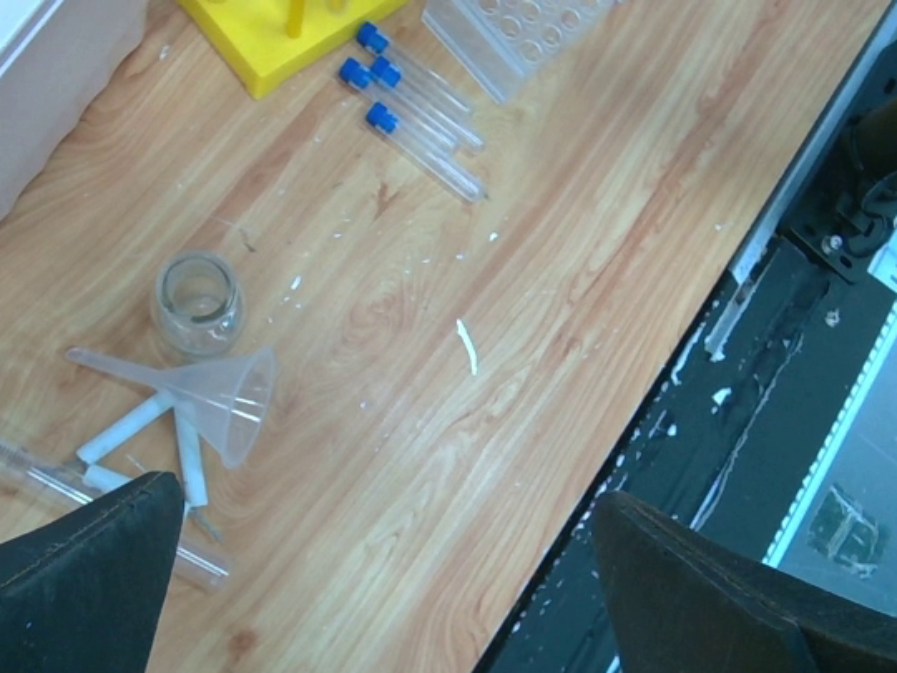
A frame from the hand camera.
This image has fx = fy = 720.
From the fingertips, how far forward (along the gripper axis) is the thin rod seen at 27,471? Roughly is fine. 12 centimeters
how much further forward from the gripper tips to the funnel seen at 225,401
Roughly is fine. 16 centimeters
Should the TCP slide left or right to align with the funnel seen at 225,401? left
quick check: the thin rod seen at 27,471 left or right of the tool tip left
